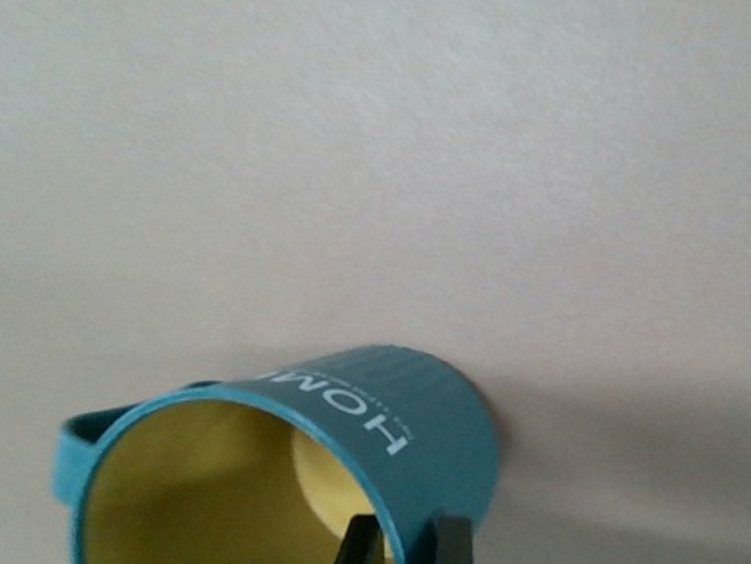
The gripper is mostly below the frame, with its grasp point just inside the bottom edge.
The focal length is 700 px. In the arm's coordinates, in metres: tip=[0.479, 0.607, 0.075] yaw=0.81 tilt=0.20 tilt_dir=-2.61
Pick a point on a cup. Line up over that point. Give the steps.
Cup: at (212, 493)
Where the gripper would land: (413, 559)
Offset right in the image ≈ -0.073 m
Offset up in the image ≈ 0.000 m
Image right, in the arm's axes = (cos(yaw), sin(yaw)) = (cos(0.81), sin(0.81)) = (0.689, 0.724)
Image up, in the arm's axes = (-sin(yaw), cos(yaw)) = (-0.724, 0.689)
Move = offset right × image right + offset up × image up = -0.073 × (0.689, 0.724) + 0.000 × (-0.724, 0.689) = (-0.050, -0.053) m
Target = tip + move = (0.479, 0.607) + (-0.050, -0.053) = (0.429, 0.554) m
Length of the move = √((-0.050)² + (-0.053)²) = 0.073 m
Lined up before the move (within 0.02 m)? 0.073 ≥ 0.02, so no
